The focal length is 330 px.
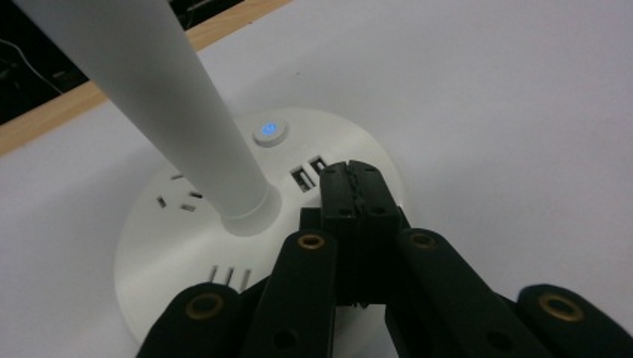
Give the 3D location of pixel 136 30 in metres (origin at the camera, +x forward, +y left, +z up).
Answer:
(0.062, 0.035, 0.029)

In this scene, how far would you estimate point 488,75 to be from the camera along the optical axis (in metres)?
0.18

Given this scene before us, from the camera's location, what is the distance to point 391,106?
18.6 centimetres

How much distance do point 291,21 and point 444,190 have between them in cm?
20.1

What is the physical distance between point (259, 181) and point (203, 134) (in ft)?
0.10

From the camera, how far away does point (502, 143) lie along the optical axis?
6.09 inches

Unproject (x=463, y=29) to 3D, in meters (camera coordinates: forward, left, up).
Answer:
(0.214, -0.097, 0.100)

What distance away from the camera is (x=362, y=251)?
3.09 inches

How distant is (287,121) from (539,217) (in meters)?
0.11

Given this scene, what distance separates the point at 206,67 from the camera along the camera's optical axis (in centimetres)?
25.8

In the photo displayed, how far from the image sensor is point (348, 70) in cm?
21.4

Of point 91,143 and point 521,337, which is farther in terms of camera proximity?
point 91,143

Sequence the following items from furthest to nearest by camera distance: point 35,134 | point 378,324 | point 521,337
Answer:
point 35,134
point 378,324
point 521,337

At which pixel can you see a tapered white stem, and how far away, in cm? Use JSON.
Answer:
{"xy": [170, 96], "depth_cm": 7.4}

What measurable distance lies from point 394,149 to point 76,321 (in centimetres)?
17.3

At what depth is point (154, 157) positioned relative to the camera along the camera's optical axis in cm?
20.6

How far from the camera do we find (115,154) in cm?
21.8

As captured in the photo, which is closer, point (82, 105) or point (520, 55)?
point (520, 55)
